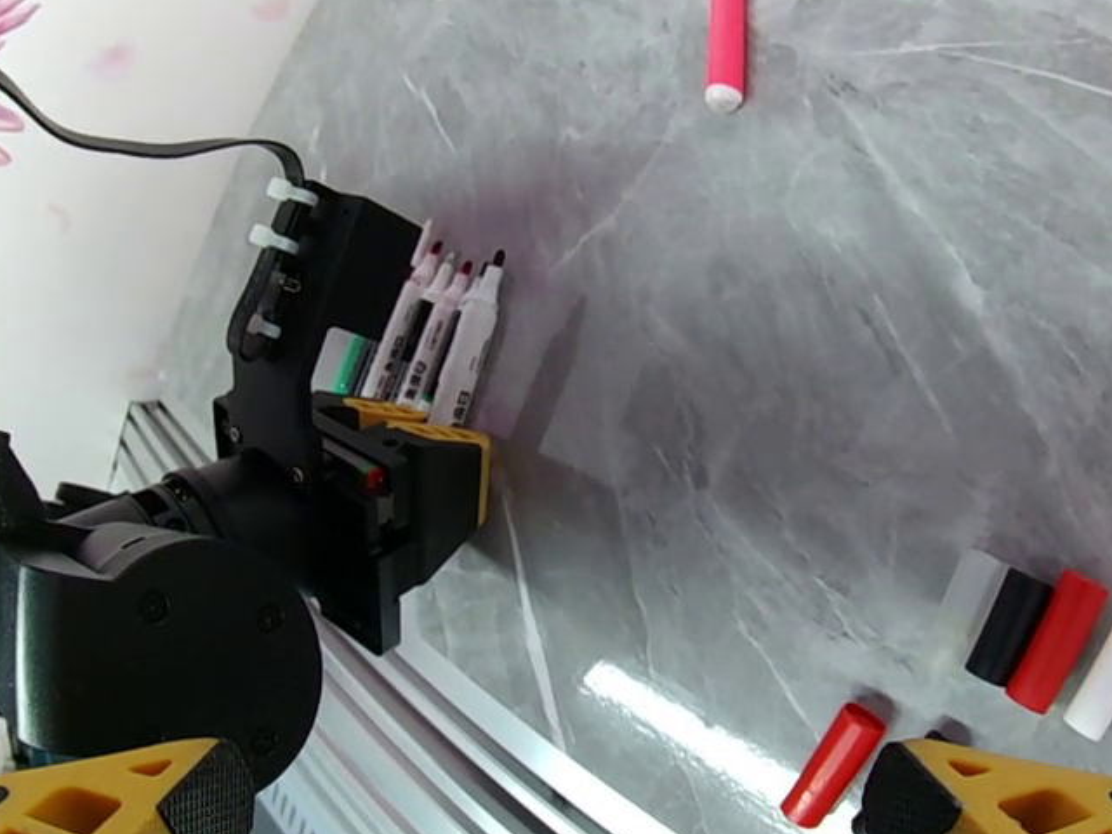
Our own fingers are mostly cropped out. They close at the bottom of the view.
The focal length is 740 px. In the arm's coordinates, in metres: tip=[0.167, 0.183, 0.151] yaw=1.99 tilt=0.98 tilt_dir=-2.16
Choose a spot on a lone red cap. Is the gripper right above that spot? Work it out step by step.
Lone red cap: pixel (834, 765)
Spot straight below the gripper: (856, 702)
Offset right in the picture ~ -0.005 m
Offset up in the picture ~ -0.019 m
Picture right, in the arm's axes = (cos(yaw), sin(yaw)) = (cos(1.99), sin(1.99)) = (-0.407, 0.913)
Picture up, in the arm's axes = (-sin(yaw), cos(yaw)) = (-0.913, -0.407)
Move = offset right * picture right + offset up * picture up = -0.005 * (-0.407, 0.913) + (-0.019) * (-0.913, -0.407) = (0.019, 0.003) m
Target = tip + move = (0.167, 0.183) + (0.019, 0.003) = (0.186, 0.186) m
Length of the move = sqrt(0.019**2 + 0.003**2) = 0.019 m
Lined up (within 0.02 m)? 0.019 < 0.02, so yes
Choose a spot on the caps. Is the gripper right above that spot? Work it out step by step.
Caps: pixel (1039, 636)
Spot straight below the gripper: (856, 702)
Offset right in the picture ~ 0.058 m
Offset up in the picture ~ 0.012 m
Picture right, in the arm's axes = (cos(yaw), sin(yaw)) = (cos(1.99), sin(1.99)) = (-0.407, 0.913)
Picture up, in the arm's axes = (-sin(yaw), cos(yaw)) = (-0.913, -0.407)
Move = offset right * picture right + offset up * picture up = 0.058 * (-0.407, 0.913) + 0.012 * (-0.913, -0.407) = (-0.035, 0.048) m
Target = tip + move = (0.167, 0.183) + (-0.035, 0.048) = (0.132, 0.231) m
Length of the move = sqrt((-0.035)**2 + 0.048**2) = 0.059 m
Lined up (within 0.02 m)? 0.059 >= 0.02, so no
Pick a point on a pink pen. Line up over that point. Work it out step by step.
Pink pen: pixel (727, 2)
Spot straight below the gripper: (856, 702)
Offset right in the picture ~ -0.006 m
Offset up in the picture ~ 0.275 m
Picture right, in the arm's axes = (cos(yaw), sin(yaw)) = (cos(1.99), sin(1.99)) = (-0.407, 0.913)
Picture up, in the arm's axes = (-sin(yaw), cos(yaw)) = (-0.913, -0.407)
Move = offset right * picture right + offset up * picture up = -0.006 * (-0.407, 0.913) + 0.275 * (-0.913, -0.407) = (-0.249, -0.117) m
Target = tip + move = (0.167, 0.183) + (-0.249, -0.117) = (-0.082, 0.066) m
Length of the move = sqrt((-0.249)**2 + (-0.117)**2) = 0.275 m
Already lined up (within 0.02 m)? 0.275 >= 0.02, so no
